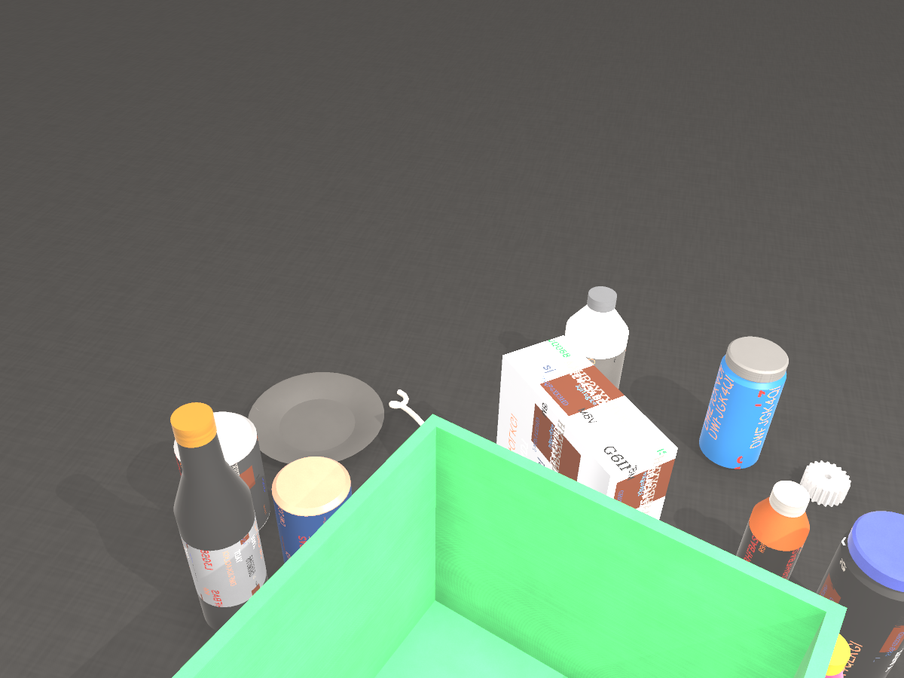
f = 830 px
> Say whether the spot at column 686, row 48 sits closer to the lens than the bottle at column 777, row 529 does. Answer yes or no.
no
> If you measured straight from the bottle at column 777, row 529 to the plate at column 316, row 417 with a ruler, what would you get? Use a full sentence.
The straight-line distance between the bottle at column 777, row 529 and the plate at column 316, row 417 is 48.9 centimetres.
> How far off is the plate at column 316, row 417 from whoever took this picture? Use a full sentence.
Looking through the camera, the plate at column 316, row 417 is about 92.8 centimetres away.
> For the log: distance between the spot at column 93, row 151 and the gear at column 826, row 483? Use a full sentence.
Going straight from the spot at column 93, row 151 to the gear at column 826, row 483 covers 127.5 centimetres.
> Report the depth value at the gear at column 826, row 483. Use a full sentence.
The gear at column 826, row 483 sits 84.0 centimetres from the camera.
> I'd like the distance from the camera to the spot at column 296, row 267. Use a full sentence.
The estimated depth of the spot at column 296, row 267 from the camera is 117.5 centimetres.
> How far is the spot at column 93, row 151 from where the picture was taken? Use a full sentence.
The spot at column 93, row 151 appears at a camera distance of 145.6 centimetres.
> Roughly how far is the spot at column 296, row 267 from the spot at column 607, row 47 in the actual scene? Use a full sentence.
As the crow flies, the spot at column 296, row 267 to the spot at column 607, row 47 is 110.5 centimetres.
